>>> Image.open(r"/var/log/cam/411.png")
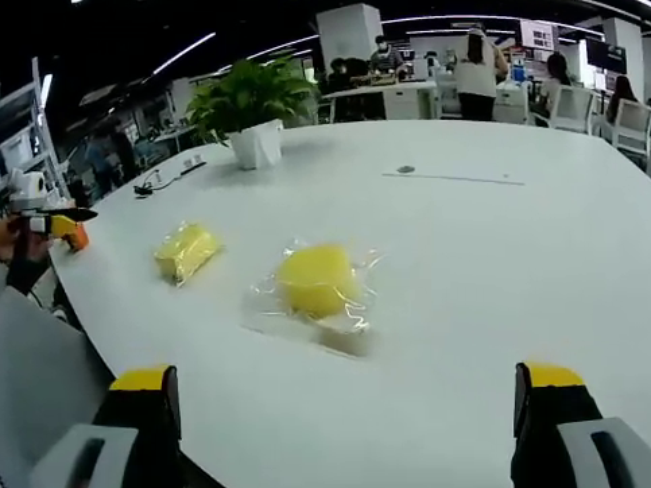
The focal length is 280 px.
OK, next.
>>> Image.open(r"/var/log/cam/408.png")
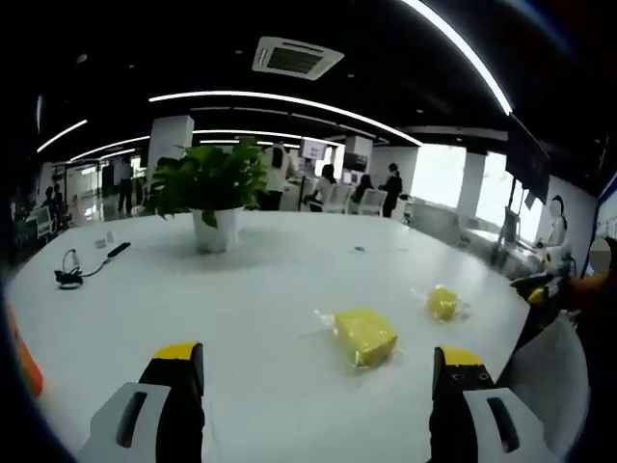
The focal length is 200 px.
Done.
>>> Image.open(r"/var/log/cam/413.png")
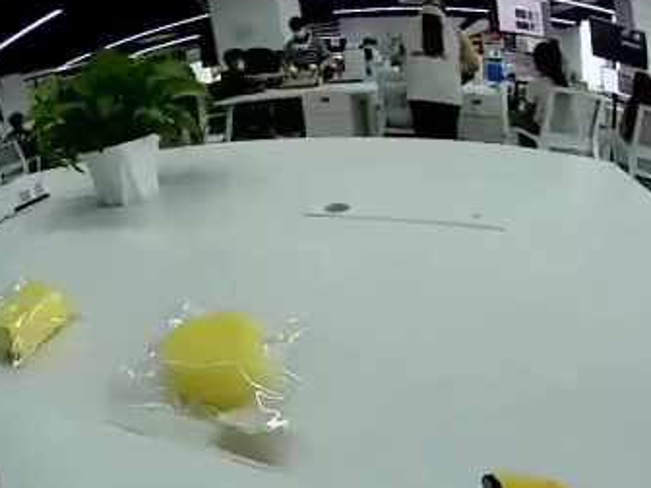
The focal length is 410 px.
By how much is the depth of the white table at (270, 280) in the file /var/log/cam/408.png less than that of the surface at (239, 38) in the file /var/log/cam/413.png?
483.3 cm
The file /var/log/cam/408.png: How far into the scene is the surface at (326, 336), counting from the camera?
31.6 cm
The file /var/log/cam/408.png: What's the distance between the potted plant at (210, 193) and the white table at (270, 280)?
26.8 cm
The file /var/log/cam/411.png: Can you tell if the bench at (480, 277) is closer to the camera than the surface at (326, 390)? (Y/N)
N
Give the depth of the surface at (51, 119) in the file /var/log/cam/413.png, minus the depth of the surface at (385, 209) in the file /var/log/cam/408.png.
-313.0 cm
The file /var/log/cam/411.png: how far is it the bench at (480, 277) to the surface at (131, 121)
677.9 cm
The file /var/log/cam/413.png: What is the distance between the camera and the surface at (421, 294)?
39.6 cm
